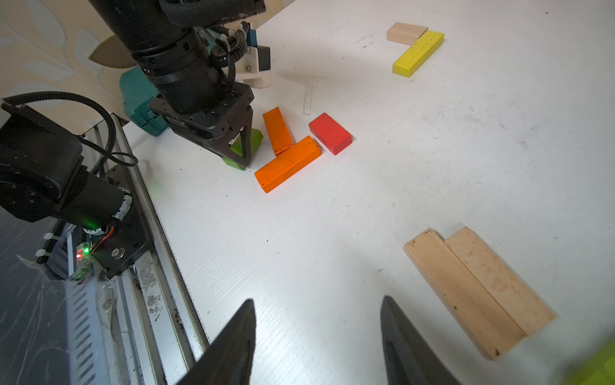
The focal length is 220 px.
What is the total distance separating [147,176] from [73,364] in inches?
9.31

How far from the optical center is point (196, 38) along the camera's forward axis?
199 millimetres

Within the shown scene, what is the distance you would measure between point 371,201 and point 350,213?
0.088 ft

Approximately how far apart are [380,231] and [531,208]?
138 mm

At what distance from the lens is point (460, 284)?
6.82 inches

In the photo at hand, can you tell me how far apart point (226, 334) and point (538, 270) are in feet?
0.786

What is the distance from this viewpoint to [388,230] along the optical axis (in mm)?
221

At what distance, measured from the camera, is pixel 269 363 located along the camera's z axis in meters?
0.190

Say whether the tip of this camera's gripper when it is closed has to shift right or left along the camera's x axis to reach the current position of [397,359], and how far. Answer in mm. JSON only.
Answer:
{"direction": "right", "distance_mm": 30}

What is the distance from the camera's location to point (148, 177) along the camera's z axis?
362 millimetres

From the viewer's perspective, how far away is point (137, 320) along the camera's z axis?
239 millimetres

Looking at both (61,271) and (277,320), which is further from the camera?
(61,271)

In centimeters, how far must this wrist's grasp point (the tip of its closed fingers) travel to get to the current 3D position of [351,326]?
11.7

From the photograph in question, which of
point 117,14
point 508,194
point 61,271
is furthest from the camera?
point 61,271

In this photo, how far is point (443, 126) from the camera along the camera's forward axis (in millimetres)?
267

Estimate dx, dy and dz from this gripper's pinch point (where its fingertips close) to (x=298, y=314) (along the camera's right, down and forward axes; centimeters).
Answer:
(-1.4, 6.0, 10.8)

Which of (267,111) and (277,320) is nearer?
(277,320)

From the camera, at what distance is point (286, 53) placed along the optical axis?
0.454m

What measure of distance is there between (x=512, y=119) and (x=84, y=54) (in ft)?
2.411

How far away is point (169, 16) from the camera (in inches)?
6.48

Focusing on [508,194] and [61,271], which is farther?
[61,271]

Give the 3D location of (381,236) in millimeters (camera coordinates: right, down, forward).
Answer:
(71, 45, 220)

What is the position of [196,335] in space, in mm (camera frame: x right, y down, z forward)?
(-116, 138, 217)

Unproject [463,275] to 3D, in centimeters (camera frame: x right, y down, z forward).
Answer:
(12.4, 6.6, 17.6)

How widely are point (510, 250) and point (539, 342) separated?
0.064 meters

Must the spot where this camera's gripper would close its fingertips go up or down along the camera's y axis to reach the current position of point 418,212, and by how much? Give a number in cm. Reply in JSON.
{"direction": "up", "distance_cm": 2.8}

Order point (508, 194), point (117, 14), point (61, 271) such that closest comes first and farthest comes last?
point (117, 14) → point (508, 194) → point (61, 271)
